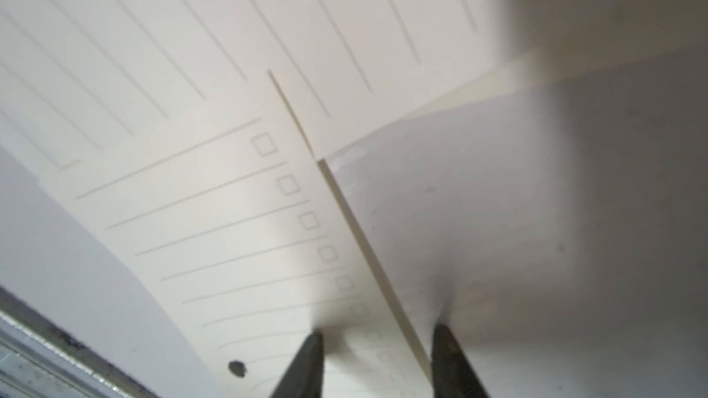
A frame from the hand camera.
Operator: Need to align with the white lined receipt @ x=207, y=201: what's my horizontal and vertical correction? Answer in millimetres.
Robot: left by 42 millimeters, up by 47 millimeters
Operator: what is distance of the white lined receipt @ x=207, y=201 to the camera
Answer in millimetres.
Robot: 78 millimeters
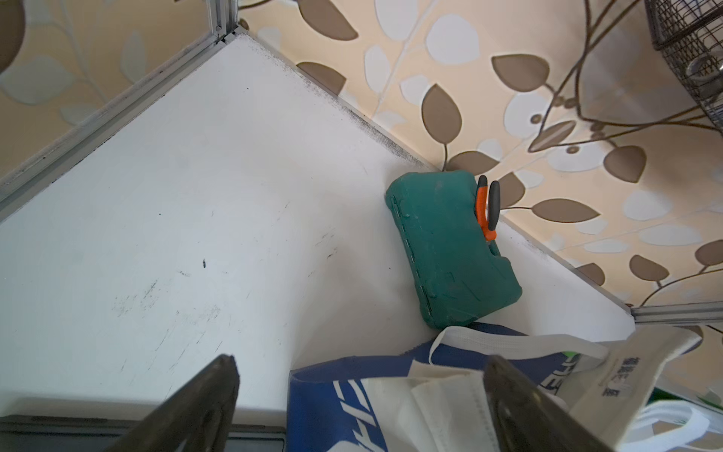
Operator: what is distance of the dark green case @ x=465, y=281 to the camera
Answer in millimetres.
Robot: 397 millimeters
